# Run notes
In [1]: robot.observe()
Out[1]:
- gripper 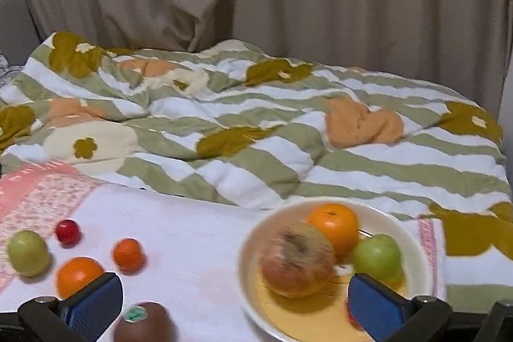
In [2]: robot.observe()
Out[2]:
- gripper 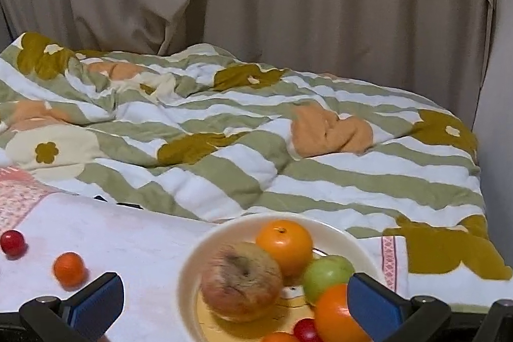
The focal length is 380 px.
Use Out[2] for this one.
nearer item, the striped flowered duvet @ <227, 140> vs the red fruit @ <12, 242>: the red fruit
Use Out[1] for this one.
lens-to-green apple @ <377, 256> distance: 14 inches
